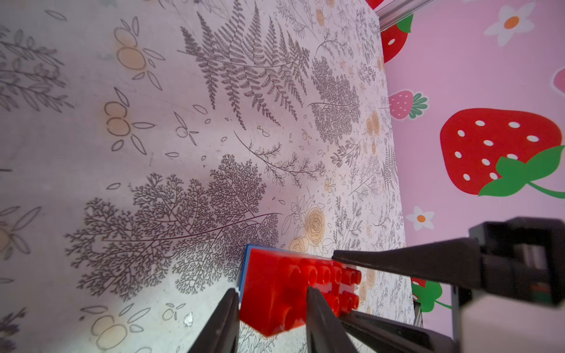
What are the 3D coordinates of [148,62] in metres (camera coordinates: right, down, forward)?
(-0.074, -0.066, 0.115)

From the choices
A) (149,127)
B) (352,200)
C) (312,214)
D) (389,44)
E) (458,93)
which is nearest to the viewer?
(149,127)

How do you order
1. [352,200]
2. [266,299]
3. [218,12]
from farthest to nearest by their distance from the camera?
[352,200] > [218,12] > [266,299]

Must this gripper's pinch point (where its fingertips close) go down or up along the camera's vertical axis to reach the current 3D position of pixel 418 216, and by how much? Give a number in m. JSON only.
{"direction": "down", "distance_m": 0.031}

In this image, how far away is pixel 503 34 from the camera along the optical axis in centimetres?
38.0

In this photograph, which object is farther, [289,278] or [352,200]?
[352,200]

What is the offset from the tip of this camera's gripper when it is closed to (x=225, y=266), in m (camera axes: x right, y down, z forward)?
(-0.035, 0.005, 0.046)

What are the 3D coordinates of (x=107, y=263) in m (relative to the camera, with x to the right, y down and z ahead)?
(-0.082, 0.037, 0.096)

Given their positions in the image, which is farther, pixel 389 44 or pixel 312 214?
pixel 389 44

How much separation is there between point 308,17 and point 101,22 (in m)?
0.229

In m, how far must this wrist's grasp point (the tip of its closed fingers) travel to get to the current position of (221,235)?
0.061

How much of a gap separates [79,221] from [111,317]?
0.152 feet

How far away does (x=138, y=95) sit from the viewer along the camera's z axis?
0.111 meters

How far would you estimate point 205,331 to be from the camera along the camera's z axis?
66mm

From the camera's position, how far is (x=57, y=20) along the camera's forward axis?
90 millimetres

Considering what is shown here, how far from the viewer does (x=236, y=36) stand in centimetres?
16.2

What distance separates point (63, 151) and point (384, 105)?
518 millimetres

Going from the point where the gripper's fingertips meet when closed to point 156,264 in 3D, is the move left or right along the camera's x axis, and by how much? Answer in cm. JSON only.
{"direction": "left", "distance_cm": 6.7}

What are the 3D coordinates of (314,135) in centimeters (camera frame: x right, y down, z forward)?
(4.7, -5.3, 23.6)

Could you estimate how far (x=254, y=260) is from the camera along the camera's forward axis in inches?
3.67

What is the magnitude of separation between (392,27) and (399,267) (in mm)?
601

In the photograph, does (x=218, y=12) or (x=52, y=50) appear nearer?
(x=52, y=50)

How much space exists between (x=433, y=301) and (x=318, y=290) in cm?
66.4

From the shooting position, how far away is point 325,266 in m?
0.116

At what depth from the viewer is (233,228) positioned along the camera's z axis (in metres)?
0.148

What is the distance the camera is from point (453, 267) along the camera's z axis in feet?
0.325

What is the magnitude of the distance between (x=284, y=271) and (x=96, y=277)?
89mm
